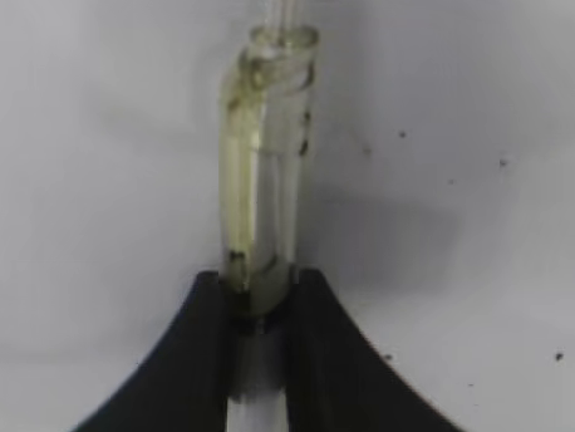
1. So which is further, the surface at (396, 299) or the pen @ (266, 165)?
My answer is the surface at (396, 299).
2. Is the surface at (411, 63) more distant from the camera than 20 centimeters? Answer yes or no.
No.
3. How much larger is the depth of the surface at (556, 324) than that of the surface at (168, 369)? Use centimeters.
4.8 centimeters farther.
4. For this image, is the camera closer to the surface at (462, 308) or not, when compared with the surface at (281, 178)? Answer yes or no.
No.
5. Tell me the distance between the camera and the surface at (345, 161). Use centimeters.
About 11.0 centimeters from the camera.
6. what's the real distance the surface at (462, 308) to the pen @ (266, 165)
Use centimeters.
Close to 5.3 centimeters.
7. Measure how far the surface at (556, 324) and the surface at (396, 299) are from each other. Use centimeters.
I get 3.4 centimeters.
